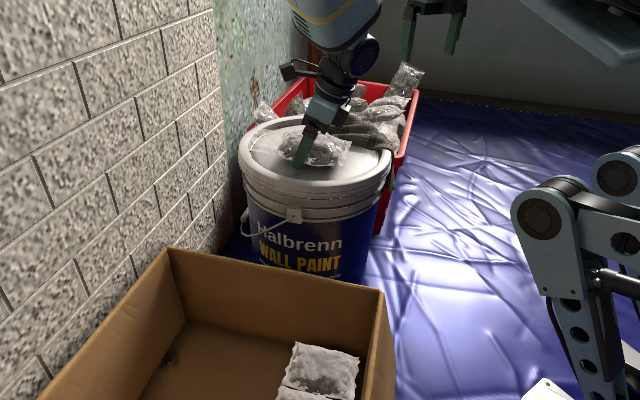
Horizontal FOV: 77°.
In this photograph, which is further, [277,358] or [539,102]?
[539,102]

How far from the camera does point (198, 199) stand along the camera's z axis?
2.968 feet

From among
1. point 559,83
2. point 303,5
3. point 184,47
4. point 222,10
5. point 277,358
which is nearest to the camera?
point 303,5

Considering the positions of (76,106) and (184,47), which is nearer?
(76,106)

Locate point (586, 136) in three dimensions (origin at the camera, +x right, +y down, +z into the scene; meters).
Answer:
(1.196, -0.285, 1.813)

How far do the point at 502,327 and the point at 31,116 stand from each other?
95.6cm

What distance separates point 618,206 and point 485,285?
19.82 inches

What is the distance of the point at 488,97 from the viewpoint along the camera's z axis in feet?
7.165

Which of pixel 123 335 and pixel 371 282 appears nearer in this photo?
pixel 123 335

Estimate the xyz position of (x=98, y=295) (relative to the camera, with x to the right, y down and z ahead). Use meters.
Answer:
(-0.343, 0.148, 0.626)

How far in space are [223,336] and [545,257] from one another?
63.2cm

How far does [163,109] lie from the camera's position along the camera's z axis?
0.713 metres

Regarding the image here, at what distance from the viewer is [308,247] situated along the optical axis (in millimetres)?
782

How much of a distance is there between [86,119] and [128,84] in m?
0.100

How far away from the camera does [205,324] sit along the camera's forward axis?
0.874 m

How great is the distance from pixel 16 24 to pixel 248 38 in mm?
673

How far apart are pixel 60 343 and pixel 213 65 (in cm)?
59.1

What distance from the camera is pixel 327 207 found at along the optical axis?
0.726 m

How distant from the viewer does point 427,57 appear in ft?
7.065

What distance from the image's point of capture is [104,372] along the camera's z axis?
62.8 cm

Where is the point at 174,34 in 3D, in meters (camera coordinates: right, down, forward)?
(-0.255, -0.290, 0.707)

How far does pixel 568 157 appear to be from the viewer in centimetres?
163.4

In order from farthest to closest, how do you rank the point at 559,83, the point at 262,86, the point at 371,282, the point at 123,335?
the point at 559,83
the point at 262,86
the point at 371,282
the point at 123,335
